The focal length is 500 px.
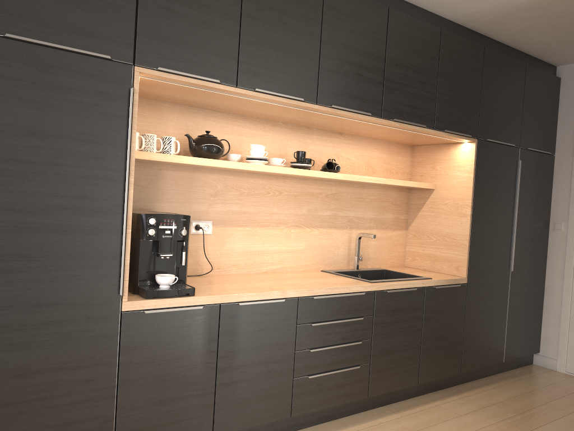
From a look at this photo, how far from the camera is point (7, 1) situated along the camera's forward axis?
1888mm

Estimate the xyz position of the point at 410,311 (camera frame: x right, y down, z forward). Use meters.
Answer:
(0.85, 0.66, 3.40)

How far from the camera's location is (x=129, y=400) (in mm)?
2265

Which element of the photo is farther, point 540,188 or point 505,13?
point 540,188

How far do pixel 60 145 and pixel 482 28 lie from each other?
3.08m

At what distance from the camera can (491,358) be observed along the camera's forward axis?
4034mm

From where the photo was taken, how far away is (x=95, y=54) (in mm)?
2074

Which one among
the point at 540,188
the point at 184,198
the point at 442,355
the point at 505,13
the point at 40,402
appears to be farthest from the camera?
the point at 540,188

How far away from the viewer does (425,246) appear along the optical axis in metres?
4.07

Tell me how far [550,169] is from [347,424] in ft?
9.63

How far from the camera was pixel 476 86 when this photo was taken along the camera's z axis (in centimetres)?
369

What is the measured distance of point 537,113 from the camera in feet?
13.9

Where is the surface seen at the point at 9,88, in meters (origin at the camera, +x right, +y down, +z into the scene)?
(-1.07, -0.49, 1.91)

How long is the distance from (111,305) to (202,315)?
1.49ft

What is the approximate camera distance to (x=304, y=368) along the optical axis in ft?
9.41

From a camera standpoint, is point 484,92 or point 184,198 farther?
point 484,92

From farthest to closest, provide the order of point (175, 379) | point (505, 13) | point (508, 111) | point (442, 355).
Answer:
1. point (508, 111)
2. point (442, 355)
3. point (505, 13)
4. point (175, 379)

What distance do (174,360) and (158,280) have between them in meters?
0.39

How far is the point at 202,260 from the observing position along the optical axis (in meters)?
3.10

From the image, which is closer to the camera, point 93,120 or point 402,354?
point 93,120

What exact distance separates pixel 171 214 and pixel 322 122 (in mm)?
1296

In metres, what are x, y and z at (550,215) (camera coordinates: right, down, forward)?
(2.37, 0.00, 4.47)

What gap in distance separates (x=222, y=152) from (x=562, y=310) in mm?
3375
